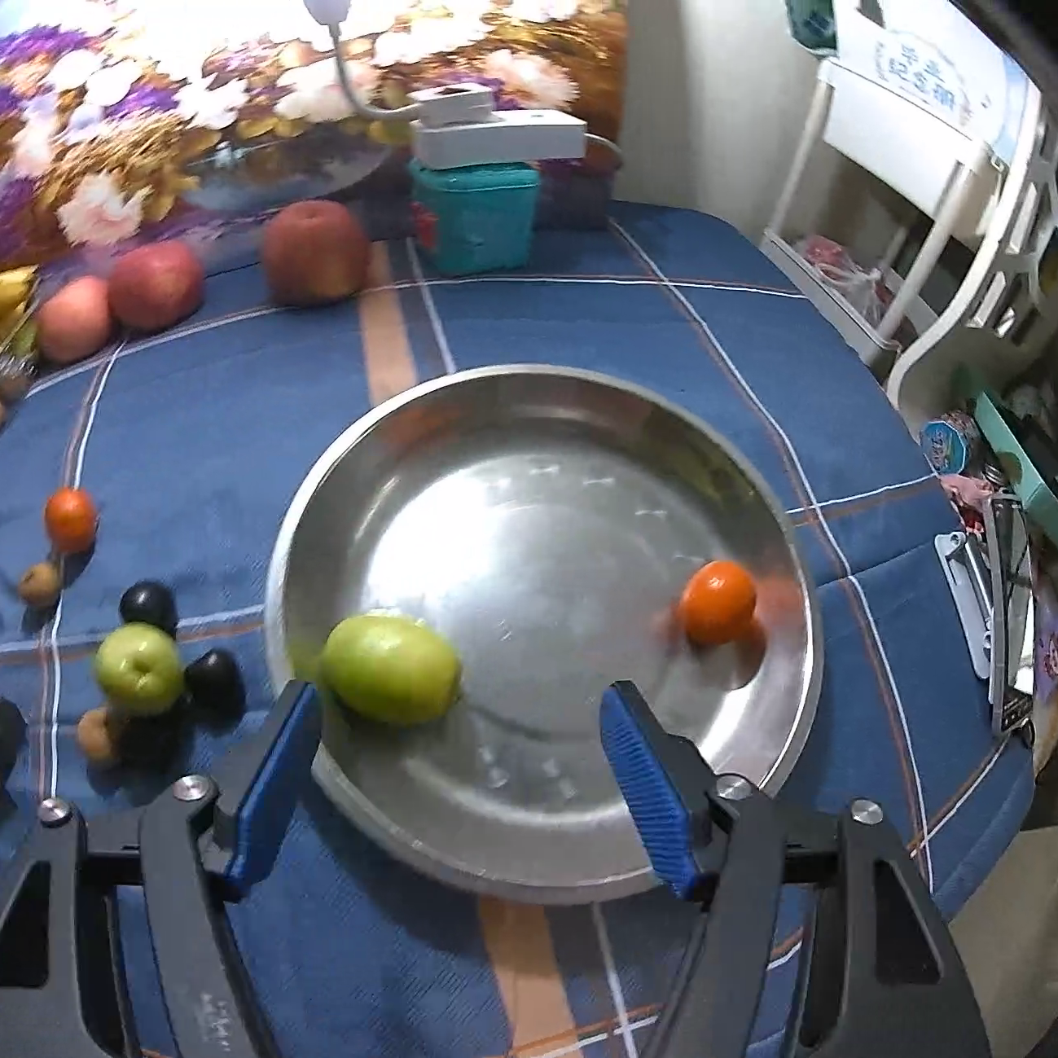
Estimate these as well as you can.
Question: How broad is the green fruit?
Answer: 5.1cm or so.

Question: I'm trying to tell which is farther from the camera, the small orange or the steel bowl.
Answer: The more distant is the steel bowl.

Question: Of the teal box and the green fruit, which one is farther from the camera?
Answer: Probably the teal box.

